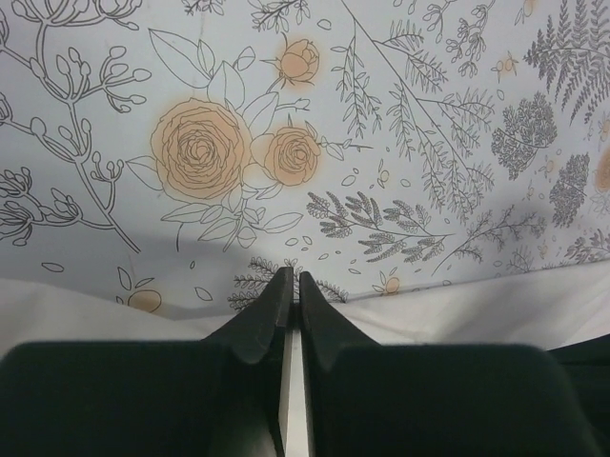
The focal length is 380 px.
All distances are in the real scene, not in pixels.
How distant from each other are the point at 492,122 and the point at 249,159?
0.535ft

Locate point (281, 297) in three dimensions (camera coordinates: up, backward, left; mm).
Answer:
(-19, -108, 5)

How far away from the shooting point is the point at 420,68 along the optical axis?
0.19 m

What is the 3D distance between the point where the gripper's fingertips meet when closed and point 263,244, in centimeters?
2.9

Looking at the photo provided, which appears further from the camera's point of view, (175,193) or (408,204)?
(408,204)

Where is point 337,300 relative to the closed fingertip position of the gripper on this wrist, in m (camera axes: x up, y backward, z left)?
(-0.019, -0.054, -0.023)

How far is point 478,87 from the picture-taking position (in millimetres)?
216

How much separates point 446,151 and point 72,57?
0.19 m

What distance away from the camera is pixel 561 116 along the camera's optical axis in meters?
0.27

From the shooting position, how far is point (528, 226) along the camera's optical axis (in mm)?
282

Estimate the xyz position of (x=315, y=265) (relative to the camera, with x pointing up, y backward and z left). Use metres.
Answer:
(-0.017, -0.190, -0.009)

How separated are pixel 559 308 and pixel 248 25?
359 millimetres

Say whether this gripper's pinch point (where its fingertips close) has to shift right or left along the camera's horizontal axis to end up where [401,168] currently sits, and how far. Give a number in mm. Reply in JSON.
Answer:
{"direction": "right", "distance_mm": 58}

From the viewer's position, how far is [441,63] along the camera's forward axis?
0.645 feet

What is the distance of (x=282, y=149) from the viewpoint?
0.537 ft

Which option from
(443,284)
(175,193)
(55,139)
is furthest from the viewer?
(443,284)

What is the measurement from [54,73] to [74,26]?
16mm

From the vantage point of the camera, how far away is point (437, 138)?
209 mm

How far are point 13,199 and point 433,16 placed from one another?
7.83 inches

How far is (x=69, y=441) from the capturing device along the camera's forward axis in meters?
0.03

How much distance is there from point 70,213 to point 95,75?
0.156 ft

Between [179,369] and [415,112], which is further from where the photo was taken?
[415,112]

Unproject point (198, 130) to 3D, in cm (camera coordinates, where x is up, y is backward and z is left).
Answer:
(3.9, -14.4, 3.8)

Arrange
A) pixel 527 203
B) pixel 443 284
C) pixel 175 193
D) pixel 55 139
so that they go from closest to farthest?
pixel 55 139 < pixel 175 193 < pixel 443 284 < pixel 527 203

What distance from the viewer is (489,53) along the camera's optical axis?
0.21m

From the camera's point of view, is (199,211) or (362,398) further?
(199,211)

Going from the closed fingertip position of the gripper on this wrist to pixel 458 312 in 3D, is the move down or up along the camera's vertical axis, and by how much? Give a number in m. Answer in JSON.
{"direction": "down", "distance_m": 0.039}
